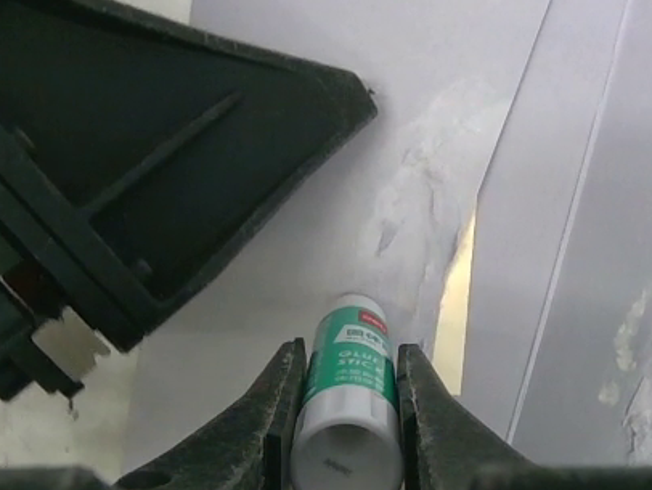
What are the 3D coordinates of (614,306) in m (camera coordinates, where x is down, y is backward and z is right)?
(0.016, -0.163, 0.078)

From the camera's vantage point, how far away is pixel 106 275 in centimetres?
11.1

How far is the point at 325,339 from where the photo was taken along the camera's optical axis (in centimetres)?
14.0

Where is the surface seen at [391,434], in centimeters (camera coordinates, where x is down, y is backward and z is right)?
(3.2, -10.4, 1.1)

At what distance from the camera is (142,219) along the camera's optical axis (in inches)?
5.00

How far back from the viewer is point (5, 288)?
103 mm

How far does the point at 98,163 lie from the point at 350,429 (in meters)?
0.069

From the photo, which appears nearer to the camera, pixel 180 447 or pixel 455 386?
pixel 180 447

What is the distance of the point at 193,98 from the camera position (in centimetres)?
13.5

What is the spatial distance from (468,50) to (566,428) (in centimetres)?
10.6

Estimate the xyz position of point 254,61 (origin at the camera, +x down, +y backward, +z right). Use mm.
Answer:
(-40, -142, -15)

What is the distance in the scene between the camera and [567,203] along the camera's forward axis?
16.2cm

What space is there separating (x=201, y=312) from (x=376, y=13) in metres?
0.095

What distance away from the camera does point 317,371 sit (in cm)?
12.6

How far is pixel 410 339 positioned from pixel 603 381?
55 millimetres

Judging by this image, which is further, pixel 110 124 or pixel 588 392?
pixel 588 392

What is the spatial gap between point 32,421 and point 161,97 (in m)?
0.124

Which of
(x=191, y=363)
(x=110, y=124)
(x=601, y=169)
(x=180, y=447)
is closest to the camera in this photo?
(x=180, y=447)

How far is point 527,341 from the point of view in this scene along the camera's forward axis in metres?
0.168

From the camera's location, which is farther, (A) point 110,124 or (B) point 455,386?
(B) point 455,386

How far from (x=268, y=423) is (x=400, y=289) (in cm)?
8.2

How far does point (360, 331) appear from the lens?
5.52 inches

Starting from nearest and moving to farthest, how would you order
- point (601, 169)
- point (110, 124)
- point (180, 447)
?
point (180, 447), point (110, 124), point (601, 169)
